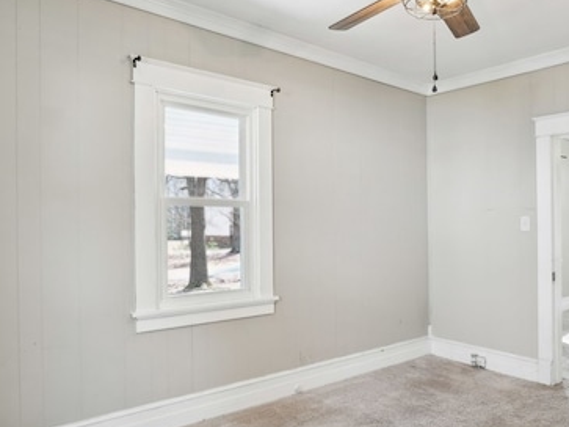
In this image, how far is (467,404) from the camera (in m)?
3.32

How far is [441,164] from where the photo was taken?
461 centimetres

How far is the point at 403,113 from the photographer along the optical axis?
4.56 meters

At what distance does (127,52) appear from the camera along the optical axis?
312 cm

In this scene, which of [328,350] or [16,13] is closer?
[16,13]

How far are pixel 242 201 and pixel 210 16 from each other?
4.21 ft

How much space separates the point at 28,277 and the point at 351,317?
2.44m

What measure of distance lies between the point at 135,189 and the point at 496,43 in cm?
286

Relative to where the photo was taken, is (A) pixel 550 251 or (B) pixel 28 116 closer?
(B) pixel 28 116

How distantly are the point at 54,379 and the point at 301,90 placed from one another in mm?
2605

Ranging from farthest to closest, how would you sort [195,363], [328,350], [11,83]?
[328,350]
[195,363]
[11,83]

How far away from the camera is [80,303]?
9.54ft

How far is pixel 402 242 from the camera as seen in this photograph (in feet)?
14.8

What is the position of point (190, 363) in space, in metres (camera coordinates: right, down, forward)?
(-0.61, 1.01, 3.26)

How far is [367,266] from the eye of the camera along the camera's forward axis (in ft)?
13.9

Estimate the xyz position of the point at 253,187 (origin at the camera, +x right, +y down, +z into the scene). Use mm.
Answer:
(-210, -188, 3580)

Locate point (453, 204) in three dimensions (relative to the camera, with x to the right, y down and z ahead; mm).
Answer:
(1681, -84, 4479)

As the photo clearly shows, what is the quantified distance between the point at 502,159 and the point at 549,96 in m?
0.65

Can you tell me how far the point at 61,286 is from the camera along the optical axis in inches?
113

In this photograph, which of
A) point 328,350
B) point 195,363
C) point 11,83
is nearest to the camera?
point 11,83

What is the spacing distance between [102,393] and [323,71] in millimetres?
2856

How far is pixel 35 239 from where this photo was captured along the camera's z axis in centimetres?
280

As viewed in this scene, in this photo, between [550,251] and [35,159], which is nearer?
[35,159]
